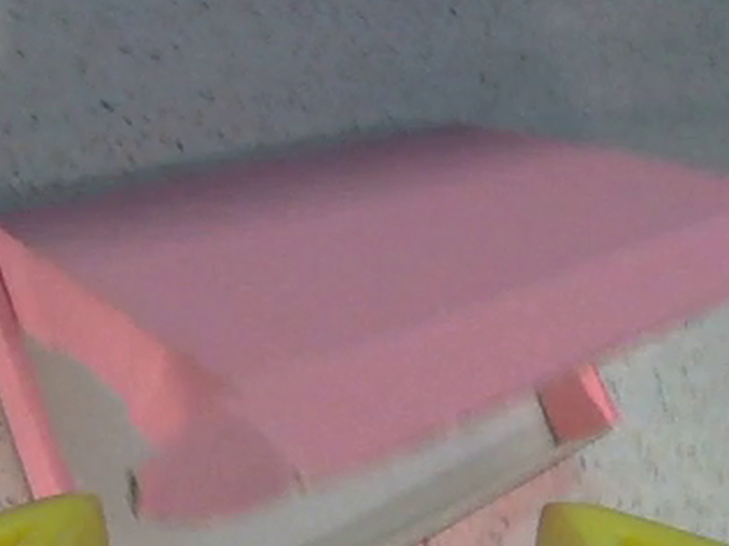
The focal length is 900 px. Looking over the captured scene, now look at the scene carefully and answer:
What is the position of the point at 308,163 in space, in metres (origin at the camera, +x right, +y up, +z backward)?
(-0.021, 0.041, -0.332)

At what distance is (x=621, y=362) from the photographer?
0.395 m

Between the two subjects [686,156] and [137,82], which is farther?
[686,156]

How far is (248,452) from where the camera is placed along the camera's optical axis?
14.0 cm

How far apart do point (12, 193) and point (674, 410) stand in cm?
28.5

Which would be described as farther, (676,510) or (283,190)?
(676,510)

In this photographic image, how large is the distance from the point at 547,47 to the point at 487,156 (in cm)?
16.9

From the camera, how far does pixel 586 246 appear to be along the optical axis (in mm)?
221

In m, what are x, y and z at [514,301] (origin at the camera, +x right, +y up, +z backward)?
(0.031, -0.006, -0.191)

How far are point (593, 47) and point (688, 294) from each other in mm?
307

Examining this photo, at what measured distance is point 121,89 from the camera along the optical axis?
1.038 ft

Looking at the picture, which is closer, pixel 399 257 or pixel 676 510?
pixel 399 257

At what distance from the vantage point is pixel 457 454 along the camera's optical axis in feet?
1.092

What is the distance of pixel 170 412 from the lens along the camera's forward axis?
0.169 meters

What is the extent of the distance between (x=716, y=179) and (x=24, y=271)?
199mm

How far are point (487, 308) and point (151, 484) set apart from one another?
0.080m

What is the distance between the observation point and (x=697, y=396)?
16.21 inches

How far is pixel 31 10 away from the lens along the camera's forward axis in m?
0.309

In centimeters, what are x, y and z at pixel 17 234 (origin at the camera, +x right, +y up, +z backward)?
(-9.3, 1.0, -23.5)

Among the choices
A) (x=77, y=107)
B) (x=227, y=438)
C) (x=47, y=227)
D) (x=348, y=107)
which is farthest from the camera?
(x=348, y=107)

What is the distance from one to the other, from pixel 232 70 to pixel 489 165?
113 millimetres

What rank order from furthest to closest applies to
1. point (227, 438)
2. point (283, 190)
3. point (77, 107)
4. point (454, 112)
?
point (454, 112) → point (77, 107) → point (283, 190) → point (227, 438)

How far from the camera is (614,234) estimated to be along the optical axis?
23.0cm
